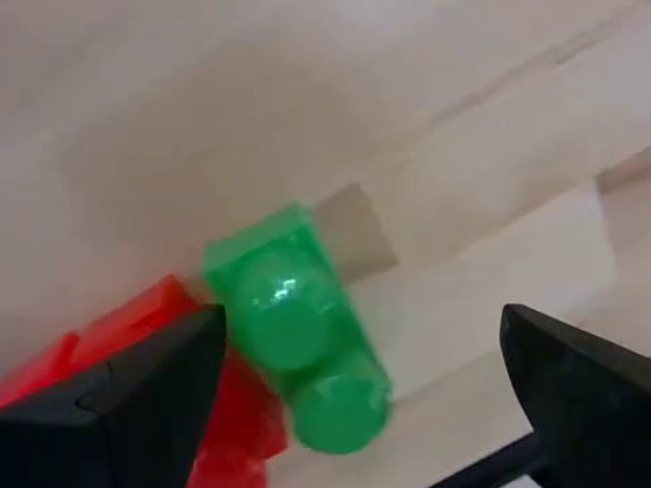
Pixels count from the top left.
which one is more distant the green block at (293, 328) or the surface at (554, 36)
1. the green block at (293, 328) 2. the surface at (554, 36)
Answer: 2.
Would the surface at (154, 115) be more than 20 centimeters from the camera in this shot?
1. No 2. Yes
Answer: 1.
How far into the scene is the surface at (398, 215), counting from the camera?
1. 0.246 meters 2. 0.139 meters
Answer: 2.
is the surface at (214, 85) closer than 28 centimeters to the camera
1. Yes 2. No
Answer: 1.
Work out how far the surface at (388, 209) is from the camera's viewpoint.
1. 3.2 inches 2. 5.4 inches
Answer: 2.
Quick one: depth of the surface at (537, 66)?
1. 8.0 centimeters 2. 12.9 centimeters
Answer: 2.
